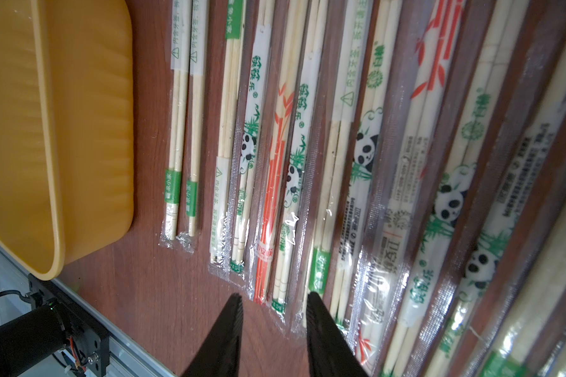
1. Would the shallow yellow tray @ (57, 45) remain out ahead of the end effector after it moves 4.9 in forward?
No.
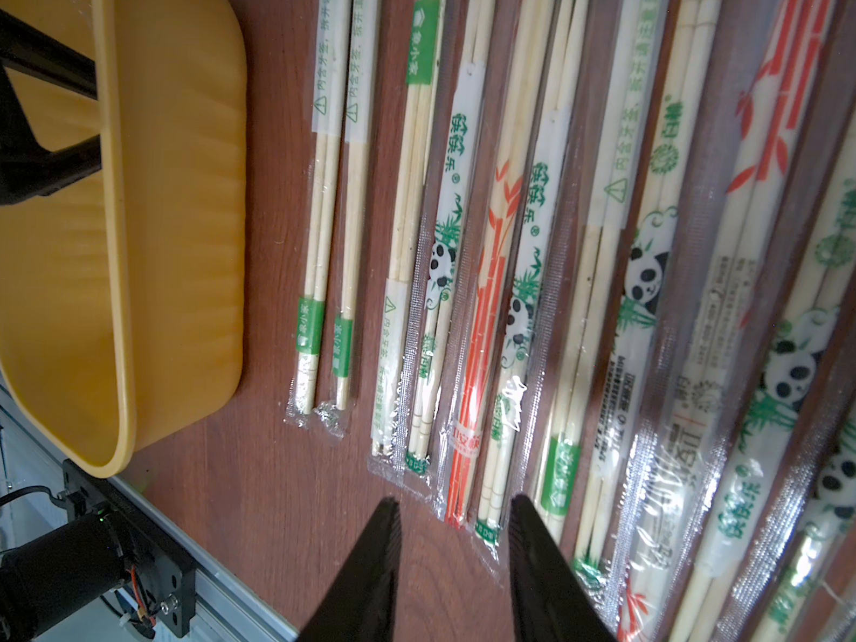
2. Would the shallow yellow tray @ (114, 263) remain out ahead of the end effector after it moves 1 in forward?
Yes.
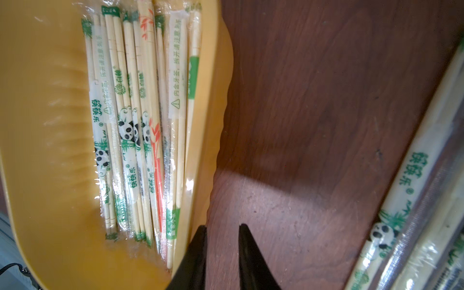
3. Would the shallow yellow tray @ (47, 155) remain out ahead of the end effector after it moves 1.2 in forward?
Yes.
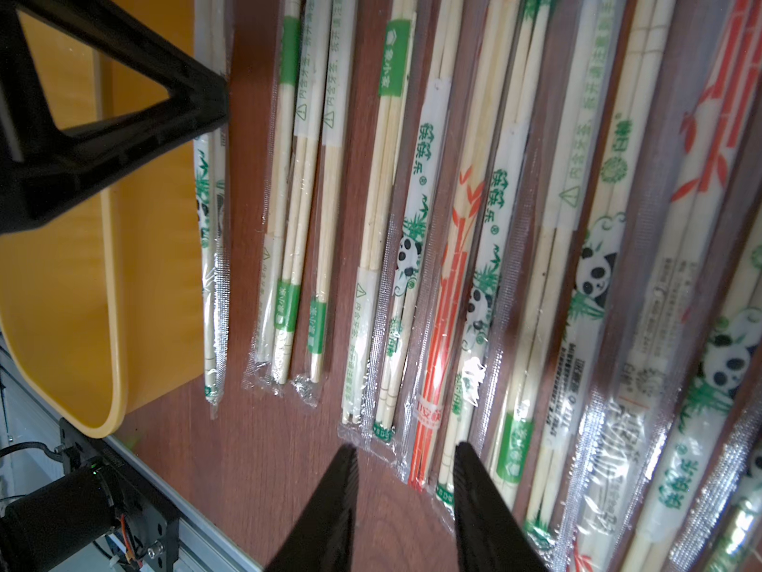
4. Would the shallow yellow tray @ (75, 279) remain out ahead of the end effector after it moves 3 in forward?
Yes.
